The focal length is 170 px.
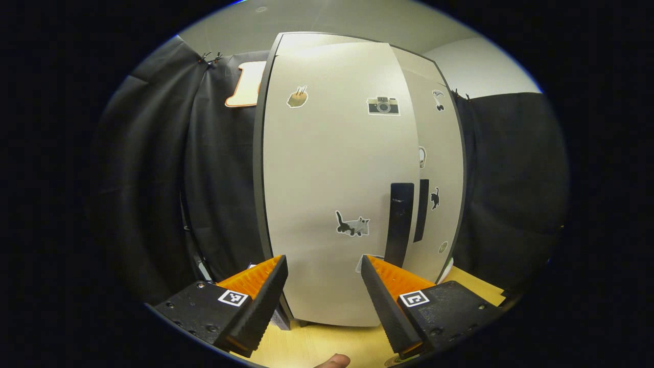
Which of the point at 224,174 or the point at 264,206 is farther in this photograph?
the point at 224,174

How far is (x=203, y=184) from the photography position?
523mm

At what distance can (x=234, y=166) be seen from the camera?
0.570 m

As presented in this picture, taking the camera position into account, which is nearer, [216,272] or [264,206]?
[264,206]

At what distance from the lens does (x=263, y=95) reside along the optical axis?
9.55 inches

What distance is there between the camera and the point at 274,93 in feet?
0.778

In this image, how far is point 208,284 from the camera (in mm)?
63

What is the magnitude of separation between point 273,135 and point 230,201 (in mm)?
481

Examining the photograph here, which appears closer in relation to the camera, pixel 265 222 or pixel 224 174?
pixel 265 222

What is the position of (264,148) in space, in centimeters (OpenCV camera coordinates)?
(-10.1, -7.0, 24.7)

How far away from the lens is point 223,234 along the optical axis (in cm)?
57.9

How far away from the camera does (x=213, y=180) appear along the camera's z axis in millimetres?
547

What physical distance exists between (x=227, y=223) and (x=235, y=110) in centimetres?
53.7

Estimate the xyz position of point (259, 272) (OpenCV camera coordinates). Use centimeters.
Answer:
(-5.5, 7.9, 10.8)

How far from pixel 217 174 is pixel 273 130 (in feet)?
1.533

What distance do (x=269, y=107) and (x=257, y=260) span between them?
0.707 meters

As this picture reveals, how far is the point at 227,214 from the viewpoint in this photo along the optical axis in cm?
58.1

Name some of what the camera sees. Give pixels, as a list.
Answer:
- black handle (399, 222)
